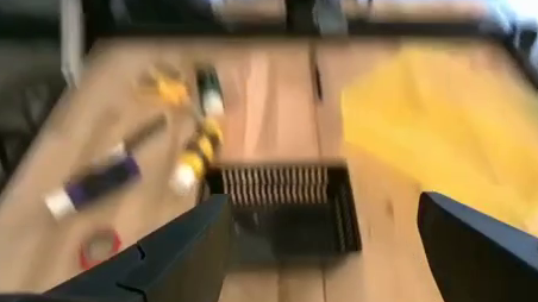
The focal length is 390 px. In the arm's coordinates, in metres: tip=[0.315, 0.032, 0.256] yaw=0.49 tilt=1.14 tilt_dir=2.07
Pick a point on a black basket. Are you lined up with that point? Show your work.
Black basket: pixel (282, 209)
Going straight down, the gripper lands: below the picture
Offset right in the picture ≈ -0.033 m
Offset up in the picture ≈ 0.195 m
Picture right, in the arm's axes = (cos(yaw), sin(yaw)) = (cos(0.49), sin(0.49)) = (0.882, 0.471)
Picture up, in the arm's axes = (-sin(yaw), cos(yaw)) = (-0.471, 0.882)
Move = offset right · picture right + offset up · picture up = -0.033 · (0.882, 0.471) + 0.195 · (-0.471, 0.882) = (-0.121, 0.156) m
Target = tip + move = (0.315, 0.032) + (-0.121, 0.156) = (0.194, 0.188) m
Length of the move = √((-0.121)² + 0.156²) = 0.197 m
Lined up (within 0.02 m)? 0.197 ≥ 0.02, so no
